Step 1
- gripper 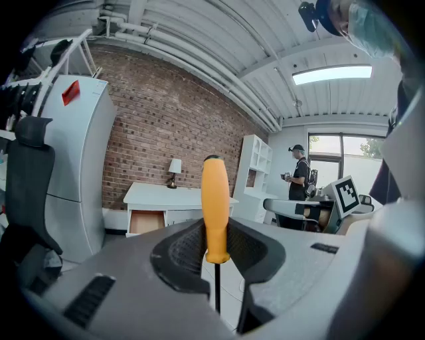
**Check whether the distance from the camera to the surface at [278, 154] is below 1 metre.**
No.

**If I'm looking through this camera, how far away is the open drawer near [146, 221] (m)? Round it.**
0.7 metres.

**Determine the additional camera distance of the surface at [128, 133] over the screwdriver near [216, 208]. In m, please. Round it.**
0.9 metres.

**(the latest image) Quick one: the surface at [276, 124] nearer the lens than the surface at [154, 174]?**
No.

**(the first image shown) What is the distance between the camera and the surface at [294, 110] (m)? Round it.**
2.0 metres.

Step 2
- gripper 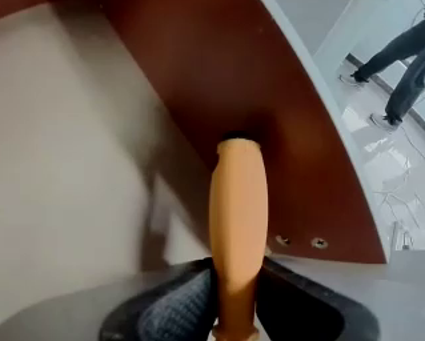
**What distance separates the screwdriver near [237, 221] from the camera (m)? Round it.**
0.1 metres.

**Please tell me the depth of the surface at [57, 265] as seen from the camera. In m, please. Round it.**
0.1 metres.

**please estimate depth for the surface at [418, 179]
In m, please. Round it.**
1.2 metres.

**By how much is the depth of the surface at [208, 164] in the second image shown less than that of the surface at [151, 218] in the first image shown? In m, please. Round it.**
0.6 metres.

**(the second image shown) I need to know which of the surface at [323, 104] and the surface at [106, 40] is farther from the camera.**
The surface at [106, 40].

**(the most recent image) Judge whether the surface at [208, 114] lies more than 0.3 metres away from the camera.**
No.

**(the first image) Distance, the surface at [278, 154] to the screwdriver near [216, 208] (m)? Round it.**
3.3 metres.

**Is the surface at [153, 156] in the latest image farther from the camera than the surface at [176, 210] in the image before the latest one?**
No.

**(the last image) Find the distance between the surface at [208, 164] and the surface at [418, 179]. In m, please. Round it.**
2.0 metres.

